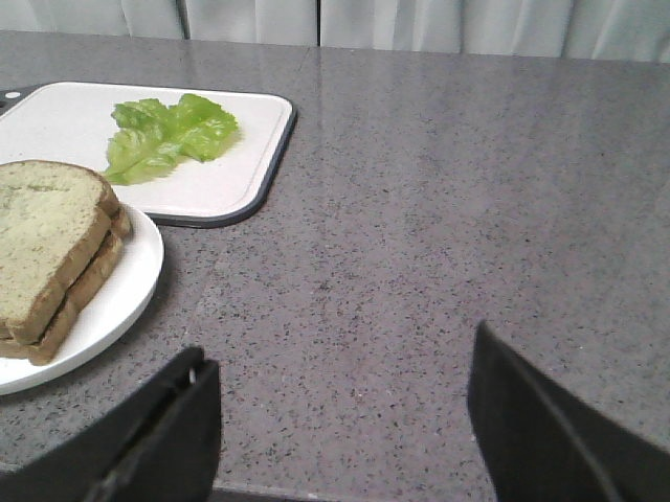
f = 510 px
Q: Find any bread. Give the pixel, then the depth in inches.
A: (x=46, y=242), 13 in
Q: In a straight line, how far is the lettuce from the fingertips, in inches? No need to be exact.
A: About 17 in
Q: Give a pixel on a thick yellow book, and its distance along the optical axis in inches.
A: No thick yellow book visible
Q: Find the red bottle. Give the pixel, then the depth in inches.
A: Red bottle not found
